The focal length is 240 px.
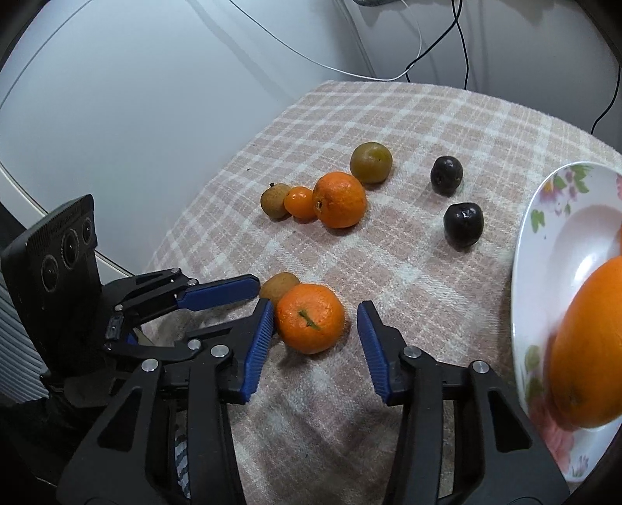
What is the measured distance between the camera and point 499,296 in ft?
0.32

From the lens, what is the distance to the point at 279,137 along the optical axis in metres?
0.30

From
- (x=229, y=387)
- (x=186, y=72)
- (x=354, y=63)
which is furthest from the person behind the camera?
(x=354, y=63)

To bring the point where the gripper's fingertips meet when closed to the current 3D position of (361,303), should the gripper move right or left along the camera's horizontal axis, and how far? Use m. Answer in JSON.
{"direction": "right", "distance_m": 0.023}

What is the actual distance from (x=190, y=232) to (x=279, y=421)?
234 mm

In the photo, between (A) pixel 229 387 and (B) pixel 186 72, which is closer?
(A) pixel 229 387

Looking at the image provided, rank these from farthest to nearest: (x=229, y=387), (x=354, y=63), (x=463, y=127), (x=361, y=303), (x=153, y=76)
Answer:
(x=354, y=63)
(x=153, y=76)
(x=463, y=127)
(x=361, y=303)
(x=229, y=387)

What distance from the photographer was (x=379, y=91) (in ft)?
0.85

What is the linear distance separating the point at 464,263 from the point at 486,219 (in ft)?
0.12

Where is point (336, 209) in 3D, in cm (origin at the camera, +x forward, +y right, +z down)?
(15.2, 1.5, -2.3)

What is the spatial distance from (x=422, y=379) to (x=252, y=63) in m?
0.41

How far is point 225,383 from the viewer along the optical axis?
6.5 cm

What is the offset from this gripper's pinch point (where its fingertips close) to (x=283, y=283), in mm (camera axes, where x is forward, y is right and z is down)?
(12, -18, -14)

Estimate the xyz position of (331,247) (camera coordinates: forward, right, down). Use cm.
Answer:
(16.4, 1.2, 0.2)

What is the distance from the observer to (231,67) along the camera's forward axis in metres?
0.27

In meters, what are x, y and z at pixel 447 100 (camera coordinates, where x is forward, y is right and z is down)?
(0.192, 0.144, -0.155)

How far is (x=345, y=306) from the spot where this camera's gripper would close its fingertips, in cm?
1.9

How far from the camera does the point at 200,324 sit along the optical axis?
17.8 cm

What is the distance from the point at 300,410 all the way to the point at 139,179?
338mm

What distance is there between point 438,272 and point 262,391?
0.13 meters

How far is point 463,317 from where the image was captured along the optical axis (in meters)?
0.10

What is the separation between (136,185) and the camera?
0.26 metres

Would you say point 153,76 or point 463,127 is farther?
point 153,76

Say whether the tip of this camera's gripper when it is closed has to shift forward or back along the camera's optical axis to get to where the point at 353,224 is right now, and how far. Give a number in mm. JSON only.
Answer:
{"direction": "forward", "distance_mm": 38}

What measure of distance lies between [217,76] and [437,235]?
1.146 feet

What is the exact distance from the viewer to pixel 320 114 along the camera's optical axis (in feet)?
0.94

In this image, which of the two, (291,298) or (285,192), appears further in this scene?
(285,192)
